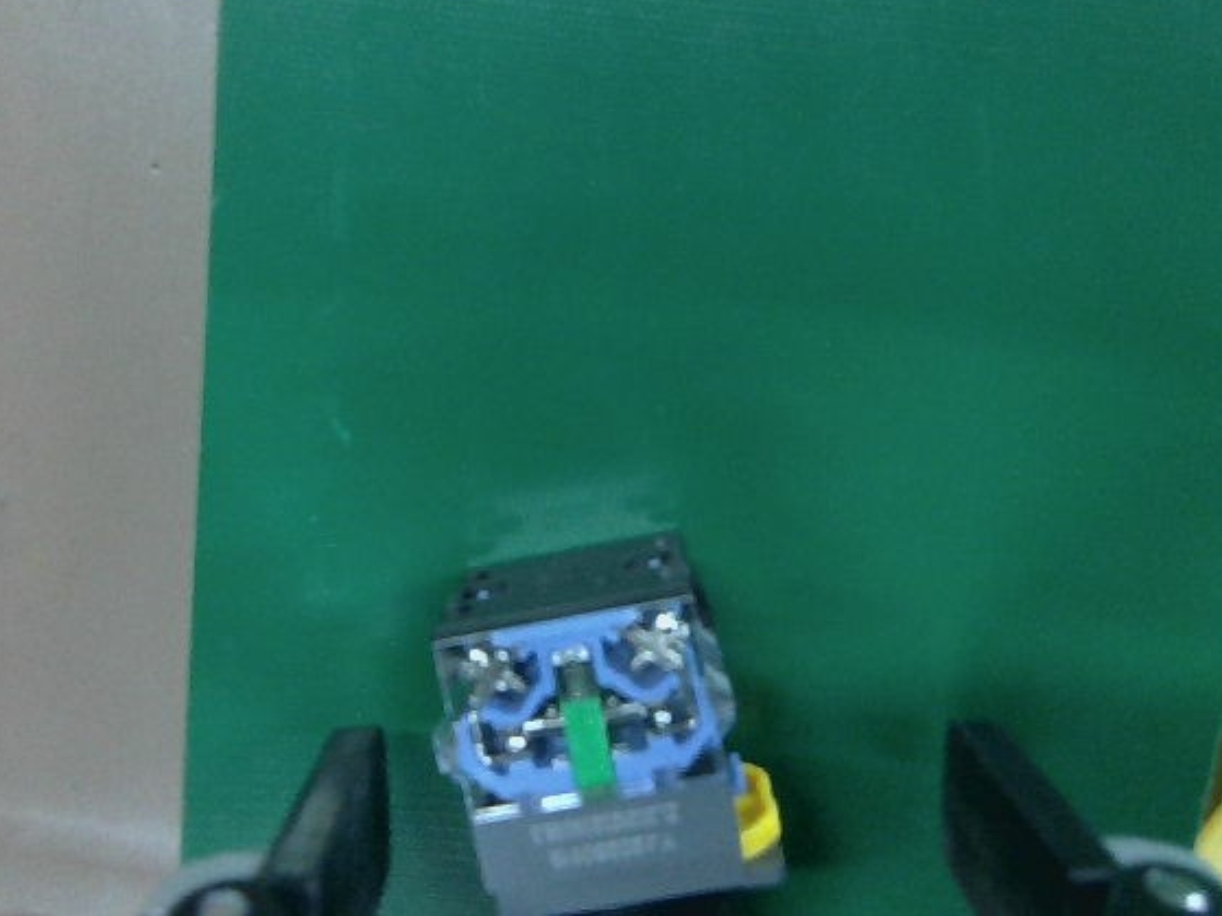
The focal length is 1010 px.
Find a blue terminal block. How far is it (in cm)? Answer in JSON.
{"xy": [578, 659], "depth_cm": 12.9}
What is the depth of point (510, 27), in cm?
13.2
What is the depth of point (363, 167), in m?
0.136
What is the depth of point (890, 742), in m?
0.145
